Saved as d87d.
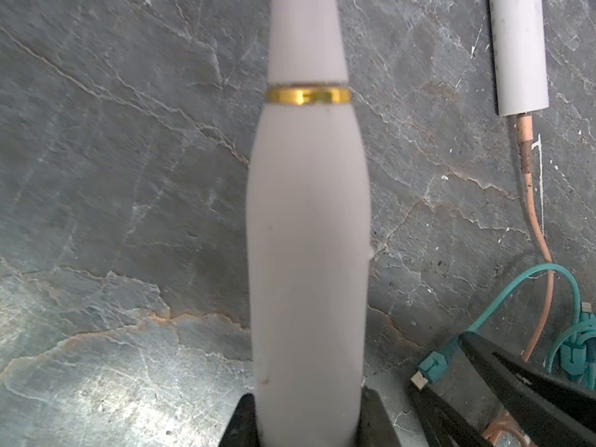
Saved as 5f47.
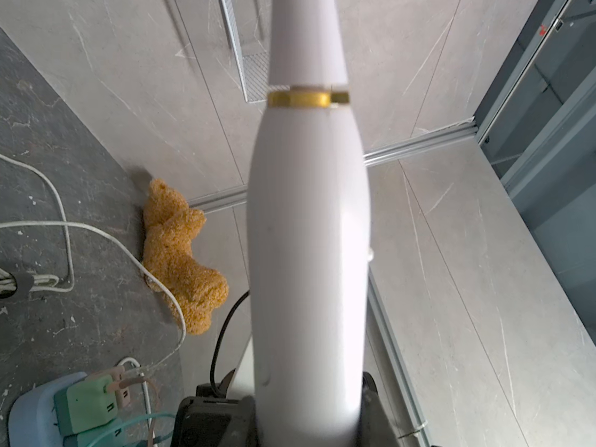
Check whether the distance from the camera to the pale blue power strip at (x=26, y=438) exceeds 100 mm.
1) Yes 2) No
1
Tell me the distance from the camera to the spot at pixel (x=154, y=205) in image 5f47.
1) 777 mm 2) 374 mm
1
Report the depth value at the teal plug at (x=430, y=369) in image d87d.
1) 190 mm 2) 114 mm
1
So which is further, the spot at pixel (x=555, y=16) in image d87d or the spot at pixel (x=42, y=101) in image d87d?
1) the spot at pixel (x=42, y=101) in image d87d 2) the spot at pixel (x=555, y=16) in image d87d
2
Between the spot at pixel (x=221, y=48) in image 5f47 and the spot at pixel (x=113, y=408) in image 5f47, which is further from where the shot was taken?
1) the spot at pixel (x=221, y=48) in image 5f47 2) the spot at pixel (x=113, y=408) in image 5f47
1
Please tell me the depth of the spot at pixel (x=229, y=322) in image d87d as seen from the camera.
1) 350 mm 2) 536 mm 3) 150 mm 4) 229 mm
3
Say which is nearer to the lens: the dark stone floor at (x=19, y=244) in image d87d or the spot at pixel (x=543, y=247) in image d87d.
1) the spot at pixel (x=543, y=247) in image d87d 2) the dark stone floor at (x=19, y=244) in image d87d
2
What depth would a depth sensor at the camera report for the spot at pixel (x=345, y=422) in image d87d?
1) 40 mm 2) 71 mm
2
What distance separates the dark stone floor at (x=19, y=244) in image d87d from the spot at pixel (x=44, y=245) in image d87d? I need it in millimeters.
6 mm.
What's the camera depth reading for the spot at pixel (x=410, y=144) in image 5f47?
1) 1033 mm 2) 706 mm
1
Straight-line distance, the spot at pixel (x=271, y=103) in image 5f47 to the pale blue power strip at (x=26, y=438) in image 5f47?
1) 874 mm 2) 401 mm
2
